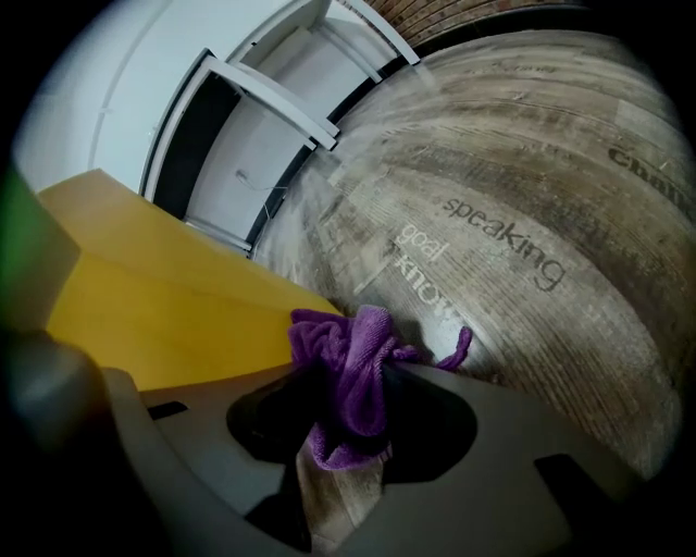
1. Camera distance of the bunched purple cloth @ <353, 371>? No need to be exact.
4 inches
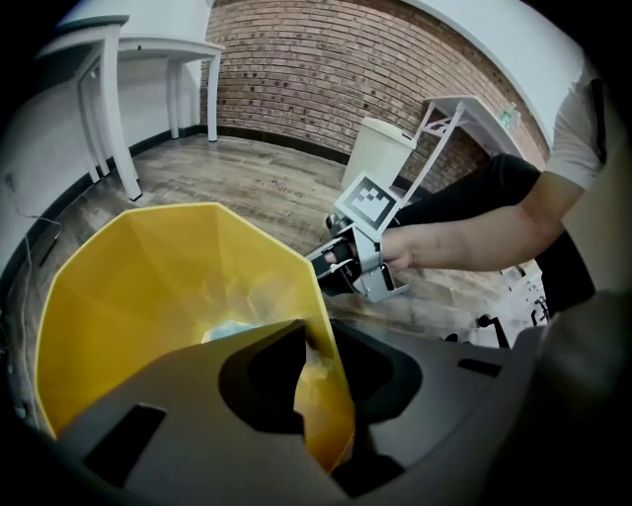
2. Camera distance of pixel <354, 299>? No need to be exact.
16 inches
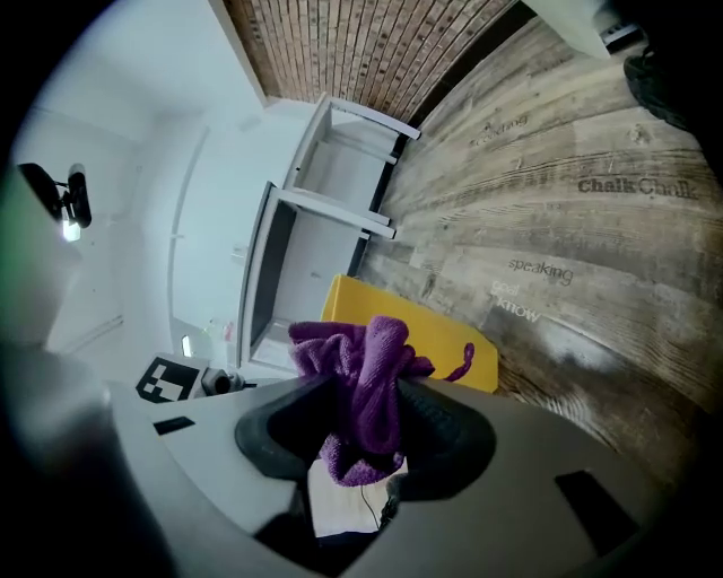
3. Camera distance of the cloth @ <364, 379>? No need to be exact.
4 inches
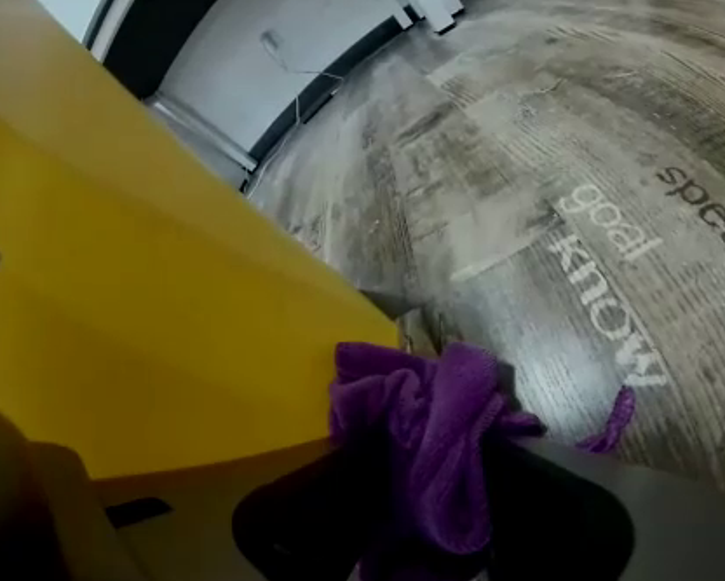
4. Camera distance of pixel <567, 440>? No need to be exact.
3 inches
